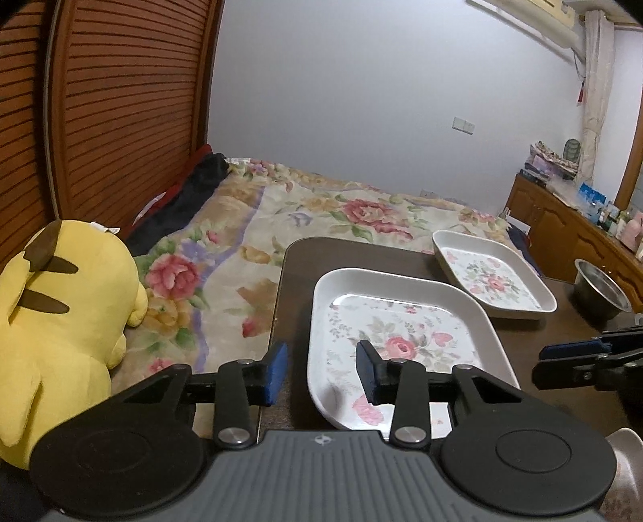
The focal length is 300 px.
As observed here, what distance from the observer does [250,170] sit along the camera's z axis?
1.058m

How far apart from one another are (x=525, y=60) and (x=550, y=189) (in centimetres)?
97.1

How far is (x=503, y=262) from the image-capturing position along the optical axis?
0.358m

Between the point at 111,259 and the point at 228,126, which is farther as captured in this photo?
the point at 228,126

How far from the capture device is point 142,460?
4.7cm

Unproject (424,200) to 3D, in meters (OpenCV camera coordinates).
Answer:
(0.447, -0.361, 1.286)

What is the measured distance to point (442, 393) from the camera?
0.088 meters

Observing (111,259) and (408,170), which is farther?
(408,170)

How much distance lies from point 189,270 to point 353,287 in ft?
1.391

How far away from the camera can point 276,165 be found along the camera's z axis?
118.9 centimetres

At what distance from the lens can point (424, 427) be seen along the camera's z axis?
64 mm

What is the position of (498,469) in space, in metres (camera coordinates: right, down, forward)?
(0.035, 0.038, 0.044)

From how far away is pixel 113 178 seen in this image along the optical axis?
52.3cm

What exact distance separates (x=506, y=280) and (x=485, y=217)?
112.6 cm

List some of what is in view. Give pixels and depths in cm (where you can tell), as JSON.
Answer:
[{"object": "steel bowl", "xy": [599, 289]}, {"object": "yellow plush toy", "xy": [60, 321]}, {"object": "flowered bed", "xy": [322, 209], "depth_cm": 100.0}, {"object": "dark wooden table", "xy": [354, 253], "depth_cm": 30.6}, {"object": "dresser", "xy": [563, 225], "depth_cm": 135.6}]

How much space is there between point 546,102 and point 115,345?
2643 millimetres

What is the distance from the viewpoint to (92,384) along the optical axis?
28.3 centimetres

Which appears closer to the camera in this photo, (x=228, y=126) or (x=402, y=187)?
(x=228, y=126)
